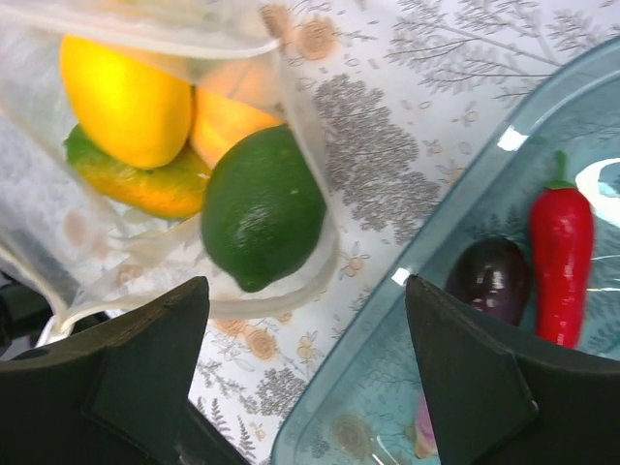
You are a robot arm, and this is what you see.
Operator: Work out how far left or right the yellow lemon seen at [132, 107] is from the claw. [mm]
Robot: Left: 90 millimetres
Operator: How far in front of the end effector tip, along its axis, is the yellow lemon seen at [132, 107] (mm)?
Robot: 94 millimetres
